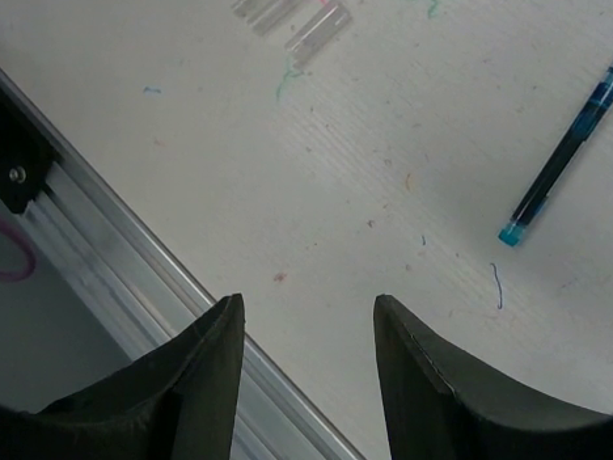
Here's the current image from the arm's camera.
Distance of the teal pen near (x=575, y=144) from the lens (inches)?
9.1 inches from the camera.

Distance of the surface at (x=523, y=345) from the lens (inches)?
10.3 inches from the camera.

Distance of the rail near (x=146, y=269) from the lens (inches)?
14.8 inches from the camera.

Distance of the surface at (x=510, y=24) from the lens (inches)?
9.6 inches from the camera.

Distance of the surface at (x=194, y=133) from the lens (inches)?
13.5 inches from the camera.

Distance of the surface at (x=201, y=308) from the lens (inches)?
14.1 inches from the camera.

